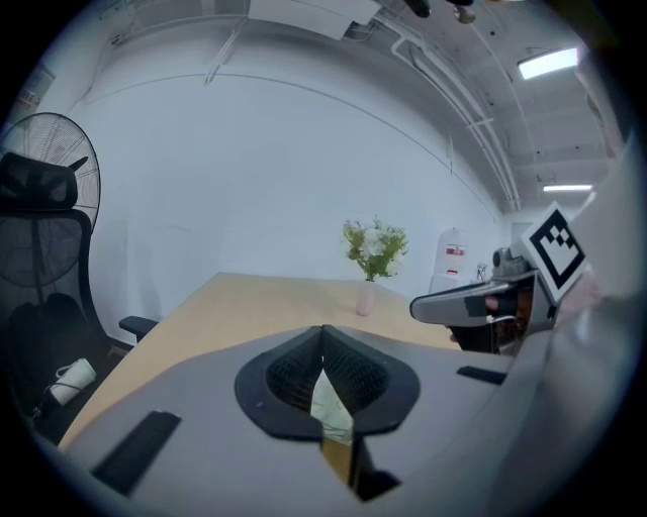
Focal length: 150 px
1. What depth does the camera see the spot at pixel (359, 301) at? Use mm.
509
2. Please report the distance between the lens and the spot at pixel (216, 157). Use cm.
65.4
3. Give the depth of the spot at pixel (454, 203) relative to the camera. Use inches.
58.9
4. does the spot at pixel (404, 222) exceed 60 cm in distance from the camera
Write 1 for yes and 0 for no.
1
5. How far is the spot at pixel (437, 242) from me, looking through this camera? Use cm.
138.9
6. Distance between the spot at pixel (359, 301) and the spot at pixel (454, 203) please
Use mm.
1976
